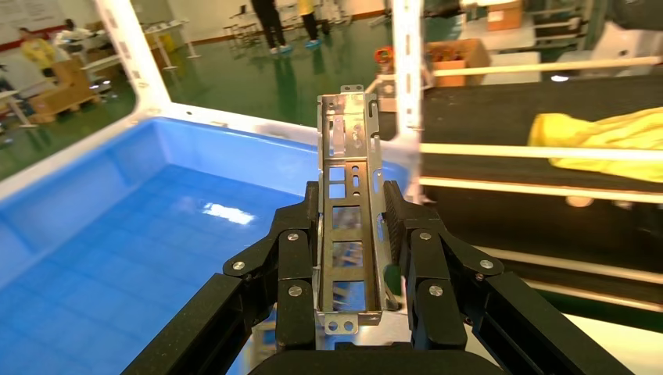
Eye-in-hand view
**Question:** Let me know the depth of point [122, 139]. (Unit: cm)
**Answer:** 41 centimetres.

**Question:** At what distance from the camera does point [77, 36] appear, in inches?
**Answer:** 166 inches.

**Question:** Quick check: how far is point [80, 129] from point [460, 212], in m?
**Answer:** 4.04 metres.

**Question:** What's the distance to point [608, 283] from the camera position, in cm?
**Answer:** 102 centimetres.

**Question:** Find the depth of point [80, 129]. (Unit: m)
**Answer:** 3.65 metres.

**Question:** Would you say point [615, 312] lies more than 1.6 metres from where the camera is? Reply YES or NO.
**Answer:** NO.

